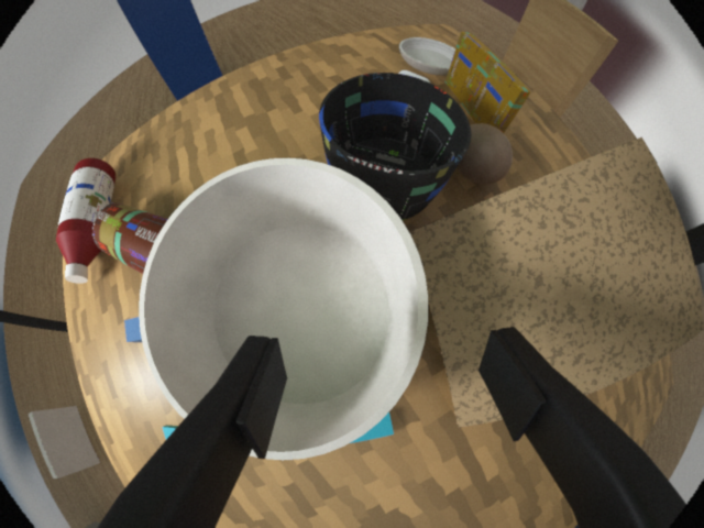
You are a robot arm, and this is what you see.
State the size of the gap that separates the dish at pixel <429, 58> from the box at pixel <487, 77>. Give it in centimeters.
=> 0.7 centimeters
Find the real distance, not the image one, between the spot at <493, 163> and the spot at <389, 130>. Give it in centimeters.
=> 10.1 centimeters
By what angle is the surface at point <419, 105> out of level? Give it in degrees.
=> 88 degrees
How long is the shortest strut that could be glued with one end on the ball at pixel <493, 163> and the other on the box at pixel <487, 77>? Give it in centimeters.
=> 2.4 centimeters
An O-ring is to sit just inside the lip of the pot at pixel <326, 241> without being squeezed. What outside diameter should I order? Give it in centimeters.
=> 14.3 centimeters
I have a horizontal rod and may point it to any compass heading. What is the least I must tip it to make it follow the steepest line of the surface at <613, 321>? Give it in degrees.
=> 33 degrees
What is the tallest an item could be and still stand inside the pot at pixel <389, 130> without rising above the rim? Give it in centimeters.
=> 7.4 centimeters
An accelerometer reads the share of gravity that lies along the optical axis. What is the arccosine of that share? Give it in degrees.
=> 15 degrees
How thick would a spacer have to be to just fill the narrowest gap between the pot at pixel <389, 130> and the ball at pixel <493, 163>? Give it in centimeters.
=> 1.1 centimeters
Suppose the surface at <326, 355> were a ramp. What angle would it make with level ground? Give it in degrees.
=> 0 degrees
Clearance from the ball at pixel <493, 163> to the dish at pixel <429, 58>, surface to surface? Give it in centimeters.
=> 12.9 centimeters
